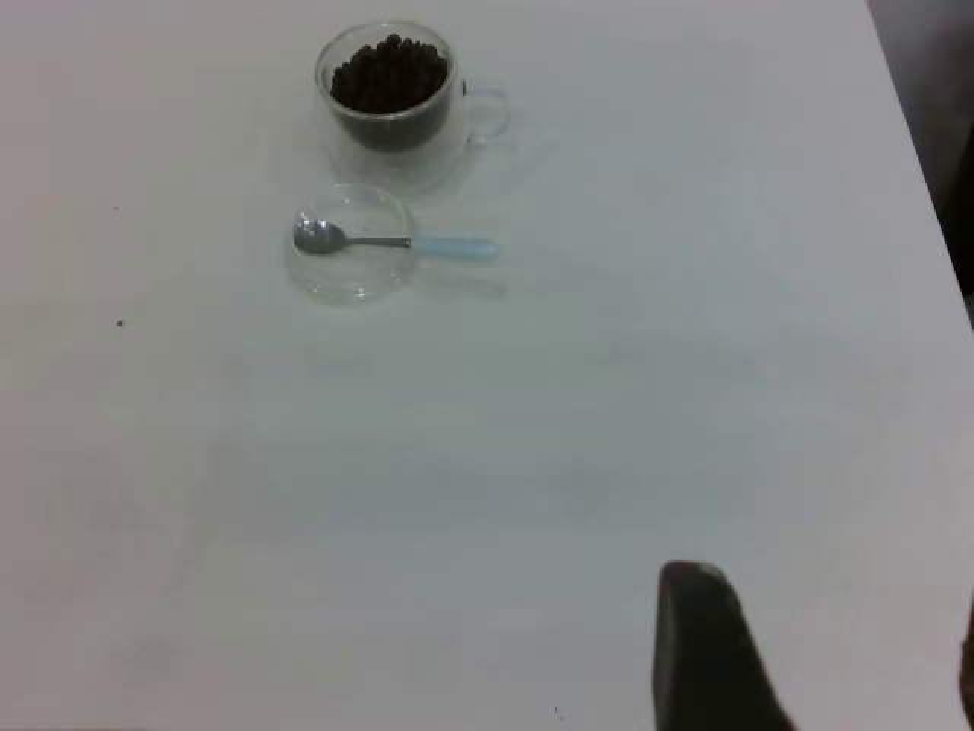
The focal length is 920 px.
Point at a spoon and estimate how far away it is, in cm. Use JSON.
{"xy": [315, 236], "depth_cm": 58.0}
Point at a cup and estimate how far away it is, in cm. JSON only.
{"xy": [404, 151], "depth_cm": 58.3}
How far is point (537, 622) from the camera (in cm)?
45.5
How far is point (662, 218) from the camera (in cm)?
57.7
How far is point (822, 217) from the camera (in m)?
0.572
